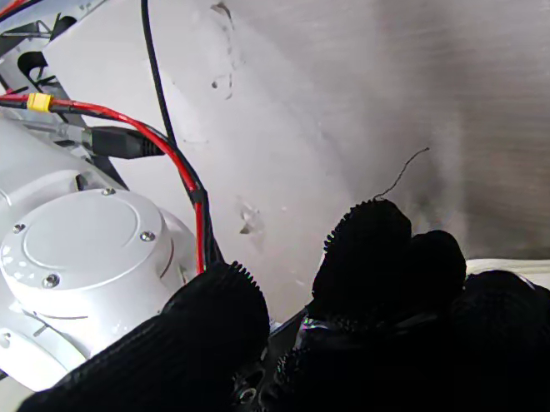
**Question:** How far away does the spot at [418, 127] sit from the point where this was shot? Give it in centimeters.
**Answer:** 24.8 cm.

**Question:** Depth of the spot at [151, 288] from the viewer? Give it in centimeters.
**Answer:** 22.2 cm.

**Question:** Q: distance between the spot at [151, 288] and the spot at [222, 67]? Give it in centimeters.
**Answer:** 22.8 cm.

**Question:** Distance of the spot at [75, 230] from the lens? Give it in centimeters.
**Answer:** 23.6 cm.

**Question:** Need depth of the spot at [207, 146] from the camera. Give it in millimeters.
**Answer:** 515 mm.

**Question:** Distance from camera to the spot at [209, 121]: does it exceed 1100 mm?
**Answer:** Nope.

